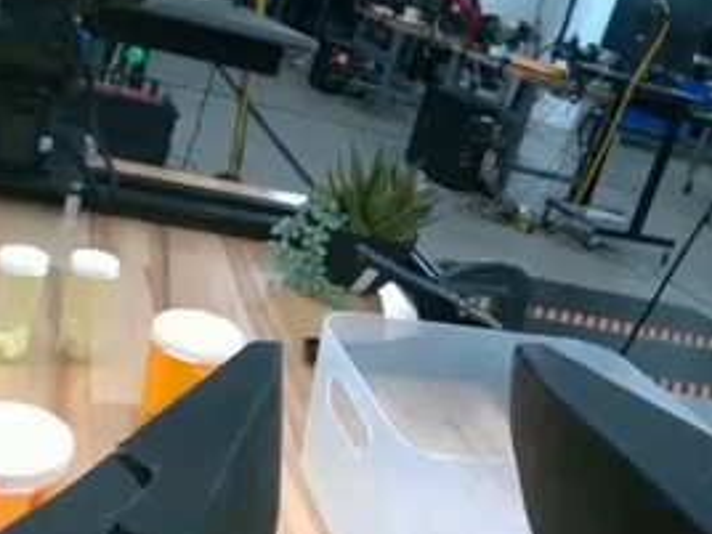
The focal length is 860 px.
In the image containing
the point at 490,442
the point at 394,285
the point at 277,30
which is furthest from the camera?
the point at 277,30

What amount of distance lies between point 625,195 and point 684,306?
1.25 metres

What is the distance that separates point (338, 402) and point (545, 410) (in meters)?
0.34

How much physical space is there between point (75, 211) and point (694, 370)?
3.09 meters

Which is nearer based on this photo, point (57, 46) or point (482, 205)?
point (57, 46)

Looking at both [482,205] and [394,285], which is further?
[482,205]

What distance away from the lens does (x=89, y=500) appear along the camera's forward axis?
0.214ft

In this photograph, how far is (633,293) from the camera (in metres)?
4.19

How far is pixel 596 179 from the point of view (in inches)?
192.83

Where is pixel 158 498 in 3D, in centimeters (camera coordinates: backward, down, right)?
(-6.6, 1.8, -1.5)

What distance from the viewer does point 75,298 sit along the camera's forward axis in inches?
18.89

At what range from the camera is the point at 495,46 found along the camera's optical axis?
17.152ft

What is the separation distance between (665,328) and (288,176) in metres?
1.85

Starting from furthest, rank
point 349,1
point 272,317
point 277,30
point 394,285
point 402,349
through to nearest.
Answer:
point 349,1 > point 277,30 > point 394,285 > point 272,317 > point 402,349

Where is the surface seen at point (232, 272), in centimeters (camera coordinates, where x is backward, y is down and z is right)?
(-69.5, 0.4, -10.1)

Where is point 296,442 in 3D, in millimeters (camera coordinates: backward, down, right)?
(-482, 97, -34)

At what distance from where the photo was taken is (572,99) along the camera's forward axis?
4808 millimetres

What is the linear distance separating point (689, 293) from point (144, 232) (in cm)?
402.6

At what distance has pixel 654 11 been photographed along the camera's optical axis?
15.545 feet

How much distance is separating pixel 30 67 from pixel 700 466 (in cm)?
67.8

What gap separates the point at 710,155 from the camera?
543.7 centimetres

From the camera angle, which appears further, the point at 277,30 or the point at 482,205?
the point at 482,205

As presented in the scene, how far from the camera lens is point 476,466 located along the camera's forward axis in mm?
355
